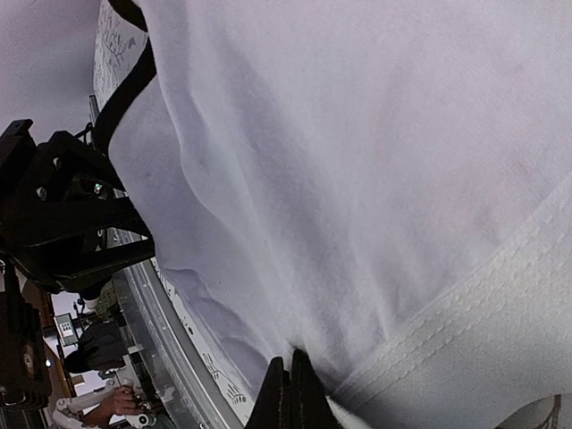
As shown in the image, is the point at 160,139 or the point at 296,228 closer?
the point at 296,228

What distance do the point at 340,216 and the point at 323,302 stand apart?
0.97 inches

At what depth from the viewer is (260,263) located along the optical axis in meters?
0.099

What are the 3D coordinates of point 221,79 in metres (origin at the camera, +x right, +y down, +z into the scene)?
(-0.021, -0.043, 0.091)

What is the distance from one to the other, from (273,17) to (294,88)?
21 mm

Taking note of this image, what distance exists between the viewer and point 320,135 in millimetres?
68

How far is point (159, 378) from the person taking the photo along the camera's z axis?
449 millimetres

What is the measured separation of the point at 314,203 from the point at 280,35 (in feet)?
0.144

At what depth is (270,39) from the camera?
2.81 inches

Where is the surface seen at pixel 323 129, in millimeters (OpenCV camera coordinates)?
(8, -19, 67)

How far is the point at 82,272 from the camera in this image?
0.146m

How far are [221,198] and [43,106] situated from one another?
2.055 feet

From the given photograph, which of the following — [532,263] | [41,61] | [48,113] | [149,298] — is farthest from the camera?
[48,113]

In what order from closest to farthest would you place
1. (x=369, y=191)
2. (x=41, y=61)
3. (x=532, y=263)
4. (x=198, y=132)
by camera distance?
(x=532, y=263) < (x=369, y=191) < (x=198, y=132) < (x=41, y=61)

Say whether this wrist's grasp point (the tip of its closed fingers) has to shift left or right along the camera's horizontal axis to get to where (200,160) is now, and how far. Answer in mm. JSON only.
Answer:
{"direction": "left", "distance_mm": 35}

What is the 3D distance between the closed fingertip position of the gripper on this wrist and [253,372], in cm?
4.1

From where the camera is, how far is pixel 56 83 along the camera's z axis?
44.7cm

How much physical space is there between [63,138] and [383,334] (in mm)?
177

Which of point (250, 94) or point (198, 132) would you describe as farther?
point (198, 132)

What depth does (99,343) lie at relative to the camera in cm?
208.7

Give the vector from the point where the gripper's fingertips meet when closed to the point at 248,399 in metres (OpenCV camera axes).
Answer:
(-0.023, 0.051, 0.053)

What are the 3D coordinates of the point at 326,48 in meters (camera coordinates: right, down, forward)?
(0.009, -0.036, 0.060)

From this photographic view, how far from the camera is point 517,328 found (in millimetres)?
42

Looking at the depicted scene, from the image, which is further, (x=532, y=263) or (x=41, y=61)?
(x=41, y=61)

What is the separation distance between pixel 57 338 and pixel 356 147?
4.162m

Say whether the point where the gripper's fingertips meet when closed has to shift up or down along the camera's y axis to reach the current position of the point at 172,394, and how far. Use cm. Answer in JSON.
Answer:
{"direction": "down", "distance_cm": 21.4}

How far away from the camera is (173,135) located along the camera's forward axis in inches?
4.64
